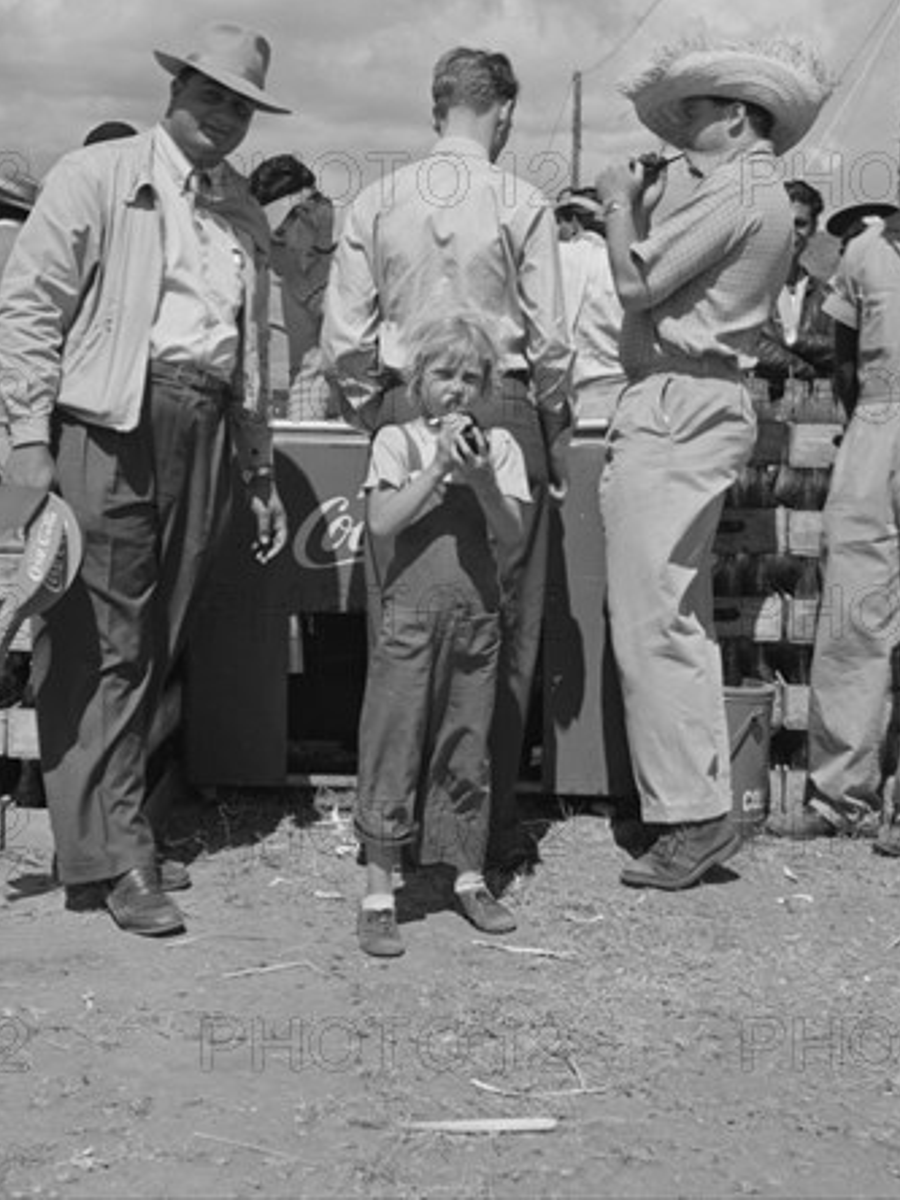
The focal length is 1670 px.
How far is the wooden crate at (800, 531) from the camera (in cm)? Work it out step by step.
Edge pixels: (800, 510), (801, 557)
Physical size ≈ 16.2 cm
Size in the image = √((801 − 800)² + (557 − 510)²) = 47 px
Depth = focal length × physical size / size in the image = 1670 × 16.2 / 47 = 575.6 cm
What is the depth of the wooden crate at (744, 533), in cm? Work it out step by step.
Edge pixels: (717, 530), (779, 530)
Physical size ≈ 21.3 cm
Size in the image = 779 − 717 = 62 px
Depth = focal length × physical size / size in the image = 1670 × 21.3 / 62 = 573.7 cm
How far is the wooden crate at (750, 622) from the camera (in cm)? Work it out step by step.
Edge pixels: (715, 619), (785, 619)
Physical size ≈ 24.0 cm
Size in the image = 785 − 715 = 70 px
Depth = focal length × physical size / size in the image = 1670 × 24.0 / 70 = 572.6 cm
